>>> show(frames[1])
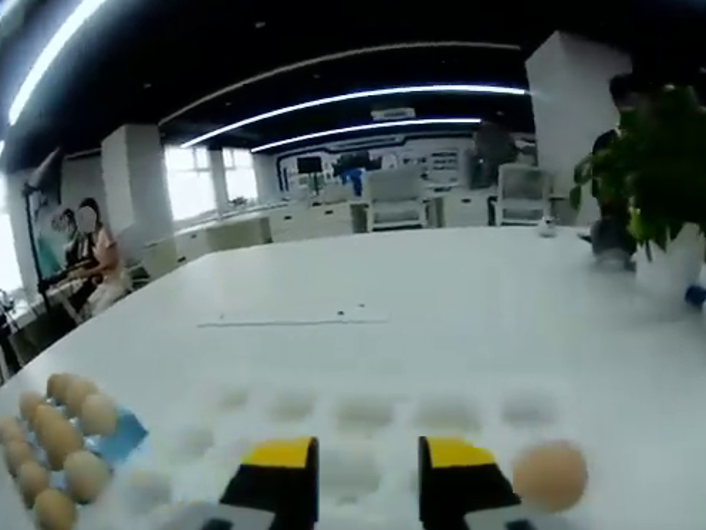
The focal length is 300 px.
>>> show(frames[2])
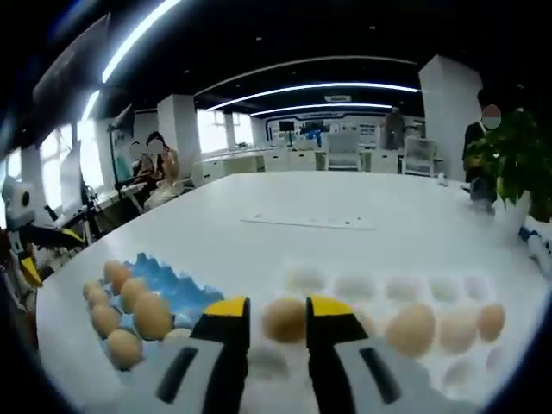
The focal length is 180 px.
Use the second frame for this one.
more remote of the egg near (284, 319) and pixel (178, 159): pixel (178, 159)
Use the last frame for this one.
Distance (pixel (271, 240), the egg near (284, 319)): 8 inches
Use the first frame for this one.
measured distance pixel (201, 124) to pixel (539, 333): 228 inches
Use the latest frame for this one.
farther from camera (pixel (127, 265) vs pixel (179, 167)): pixel (179, 167)
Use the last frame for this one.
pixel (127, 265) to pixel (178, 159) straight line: 78 inches
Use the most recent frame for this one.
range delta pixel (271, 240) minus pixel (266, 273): 3 inches
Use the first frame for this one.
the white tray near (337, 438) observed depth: 7 inches
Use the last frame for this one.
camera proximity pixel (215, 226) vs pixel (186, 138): pixel (215, 226)
